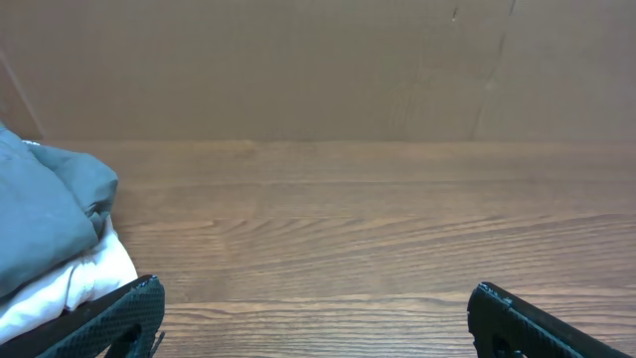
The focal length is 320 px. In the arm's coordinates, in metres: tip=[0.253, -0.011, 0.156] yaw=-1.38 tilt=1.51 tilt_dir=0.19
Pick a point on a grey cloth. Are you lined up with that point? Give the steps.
Grey cloth: pixel (58, 184)
Spot straight below the gripper: below the image
Offset right in the image ≈ -0.232 m
Offset up in the image ≈ 0.181 m
Image right, in the arm's axes = (cos(yaw), sin(yaw)) = (cos(-1.38), sin(-1.38)) = (0.190, -0.982)
Image up, in the arm's axes = (-sin(yaw), cos(yaw)) = (0.982, 0.190)
Move = offset right · image right + offset up · image up = -0.232 · (0.190, -0.982) + 0.181 · (0.982, 0.190) = (0.134, 0.262) m
Goal = tip + move = (0.253, -0.011) + (0.134, 0.262) = (0.387, 0.251) m
Length of the move = √(0.134² + 0.262²) = 0.294 m
Lined up (within 0.02 m)? 0.294 ≥ 0.02, so no
